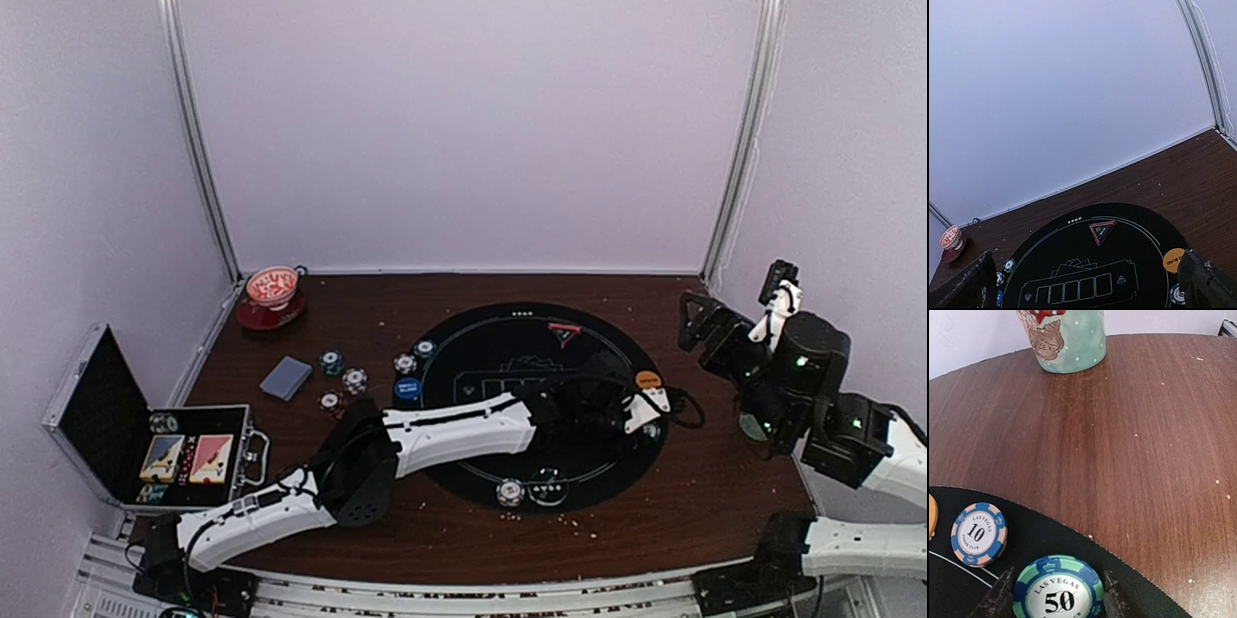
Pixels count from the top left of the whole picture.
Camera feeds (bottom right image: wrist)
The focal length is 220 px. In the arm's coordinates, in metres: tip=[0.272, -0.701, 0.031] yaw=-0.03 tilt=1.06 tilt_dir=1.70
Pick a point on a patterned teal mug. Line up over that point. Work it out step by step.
Patterned teal mug: pixel (1063, 339)
Where the gripper would land: (1058, 582)
Error right in the picture ≈ 0.013 m
Error up in the picture ≈ 0.178 m
Picture right, in the arm's axes = (cos(yaw), sin(yaw)) = (cos(-0.03), sin(-0.03)) = (1.000, -0.030)
Picture up, in the arm's axes = (-sin(yaw), cos(yaw)) = (0.030, 1.000)
Move = error right × picture right + error up × picture up = 0.013 × (1.000, -0.030) + 0.178 × (0.030, 1.000) = (0.018, 0.178) m
Goal = tip + move = (0.272, -0.701) + (0.018, 0.178) = (0.290, -0.523) m
Length of the move = √(0.018² + 0.178²) = 0.179 m
Lined up before the move (within 0.02 m)? 0.179 ≥ 0.02, so no
